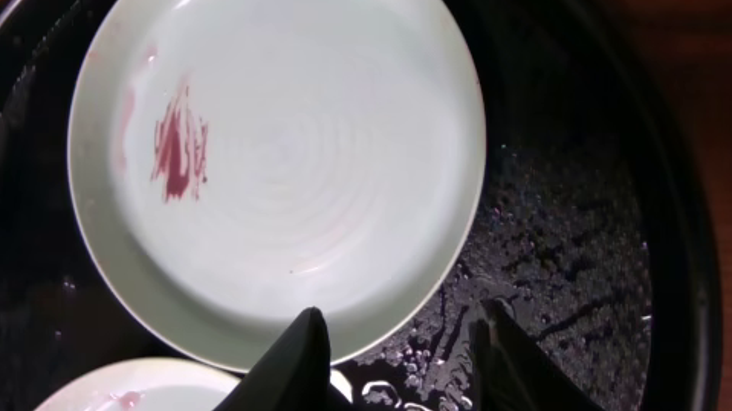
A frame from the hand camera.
- For the slowest grab of the black tray at (x=19, y=321), should the gripper parked at the left or right edge of the picture be used?
[A] left
[B] right
- B
- To drop the black tray at (x=19, y=321) out of the shot soonest, which way should the camera pan, left or right?
[A] left
[B] right
- B
